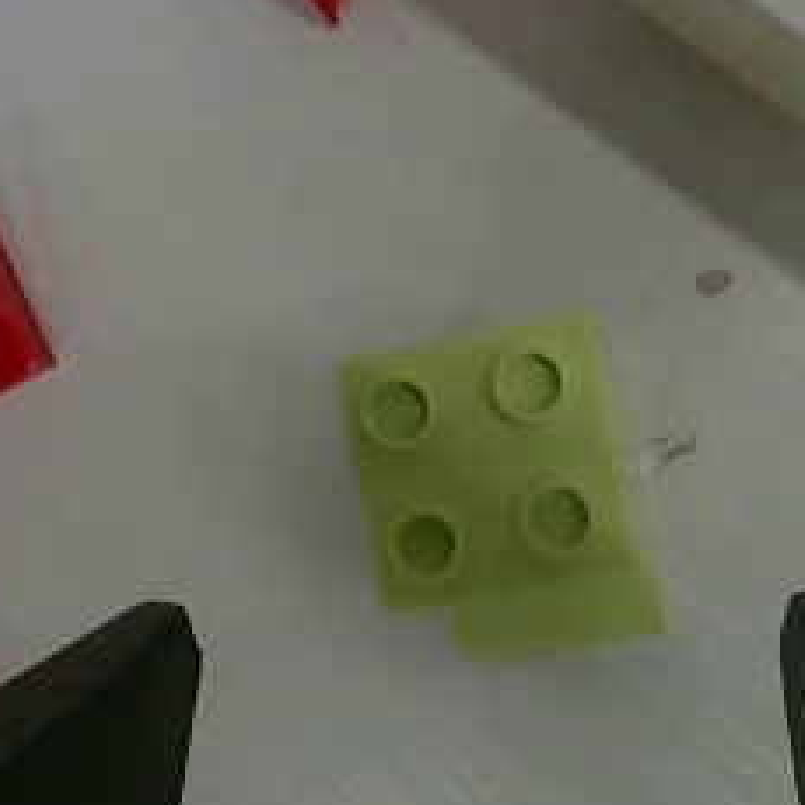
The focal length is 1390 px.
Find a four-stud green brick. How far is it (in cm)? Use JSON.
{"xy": [502, 484], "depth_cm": 16.4}
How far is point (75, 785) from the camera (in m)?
0.110
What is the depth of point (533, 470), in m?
0.163
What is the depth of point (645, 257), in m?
0.218
